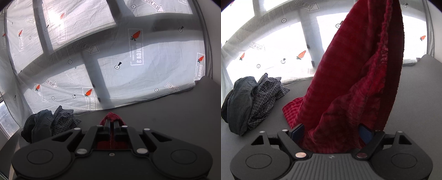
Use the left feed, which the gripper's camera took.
<question>Give the 3D distance separating the white printed sheet seen at (138, 69) and point (86, 24). I need it in cm.</question>
<answer>42.2 centimeters</answer>
<question>Say the depth of the white printed sheet seen at (138, 69). I need it in cm.</question>
<answer>60.1 centimeters</answer>
<question>Say the depth of point (171, 122). I need it in cm.</question>
<answer>46.4 centimeters</answer>
